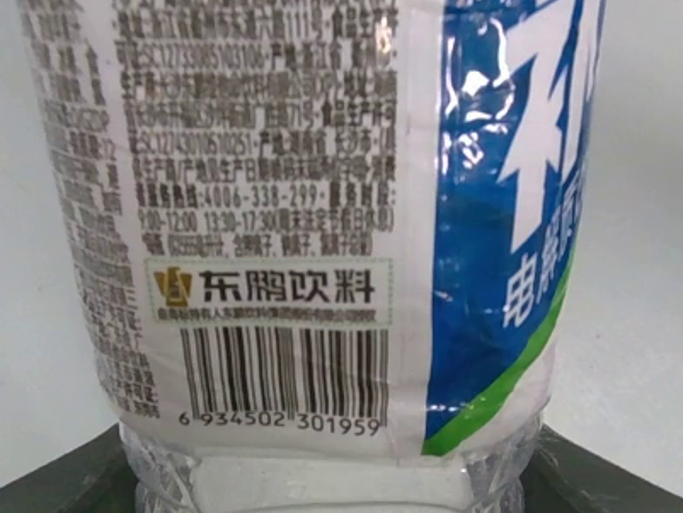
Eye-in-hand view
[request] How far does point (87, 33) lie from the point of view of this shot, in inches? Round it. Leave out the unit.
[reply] 3
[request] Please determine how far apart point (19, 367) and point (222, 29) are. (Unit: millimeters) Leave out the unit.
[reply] 338
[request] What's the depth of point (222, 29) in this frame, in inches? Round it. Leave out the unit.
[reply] 3
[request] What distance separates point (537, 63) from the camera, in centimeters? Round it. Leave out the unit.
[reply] 7
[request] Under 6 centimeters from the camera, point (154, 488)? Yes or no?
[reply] no
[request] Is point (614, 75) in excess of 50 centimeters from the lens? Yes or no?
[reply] no
